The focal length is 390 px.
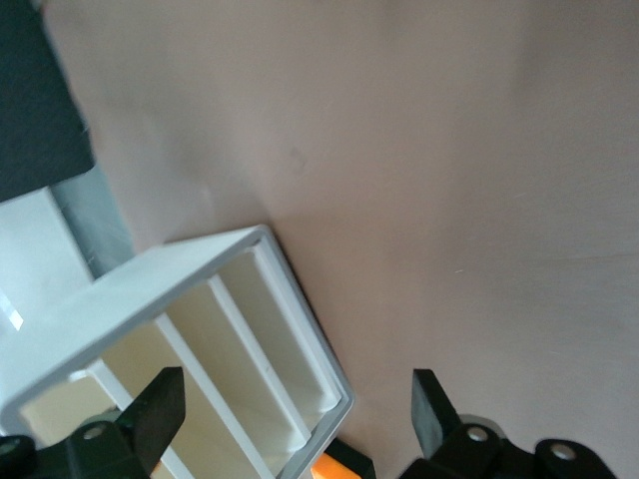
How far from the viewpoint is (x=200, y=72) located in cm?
40.9

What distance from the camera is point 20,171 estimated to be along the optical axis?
0.64m

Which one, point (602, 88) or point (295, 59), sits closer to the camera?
point (602, 88)

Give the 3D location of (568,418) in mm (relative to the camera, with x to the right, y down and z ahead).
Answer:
(207, 147, 323)

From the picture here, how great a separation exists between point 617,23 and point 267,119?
275 millimetres

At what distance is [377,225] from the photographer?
35.4cm

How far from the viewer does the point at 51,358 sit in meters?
0.32

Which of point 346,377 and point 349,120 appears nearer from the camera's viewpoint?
point 349,120

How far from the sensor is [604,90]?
204mm

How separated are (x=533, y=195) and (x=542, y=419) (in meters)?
0.21

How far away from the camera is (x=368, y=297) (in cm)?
41.4

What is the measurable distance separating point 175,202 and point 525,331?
1.641ft

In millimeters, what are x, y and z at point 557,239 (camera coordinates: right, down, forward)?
(157, -3, 257)

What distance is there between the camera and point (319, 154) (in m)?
0.36

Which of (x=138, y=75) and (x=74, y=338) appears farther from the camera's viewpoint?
(x=138, y=75)

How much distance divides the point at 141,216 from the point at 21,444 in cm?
66.9

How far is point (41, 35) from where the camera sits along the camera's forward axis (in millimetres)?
618
